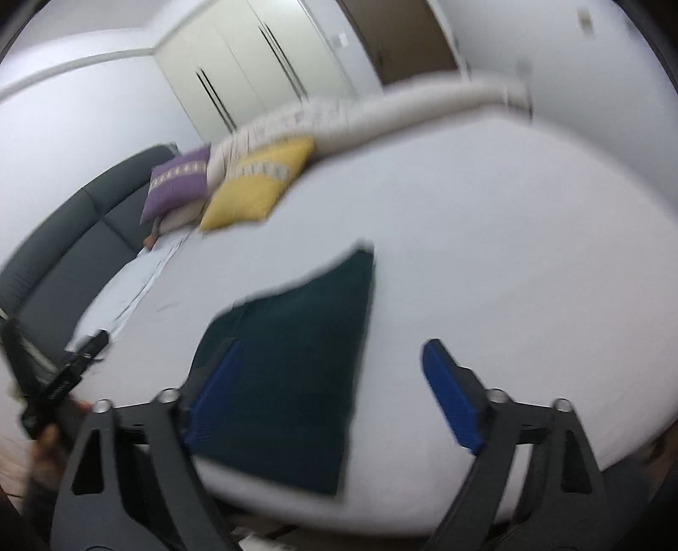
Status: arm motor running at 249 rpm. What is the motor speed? The arm motor is running at 249 rpm.
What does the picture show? A gripper's view of a bedroom, with a dark folded cloth lying on a bed and cushions further back.
Need depth of point 161,231 from the camera. Use centimetres. 119.1 cm
Give the depth of the yellow cushion seen at 254,187 relative to the camera. Use centimetres. 79.8 cm
Which has more distance from the camera: the purple cushion seen at 178,182 or point 123,210? Point 123,210
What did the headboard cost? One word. Unknown
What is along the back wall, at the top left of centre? It is a cream wardrobe with long dark handles.
How far into the scene is the dark green garment seen at 293,352, counting from the camera in centimetres? 30.1 cm
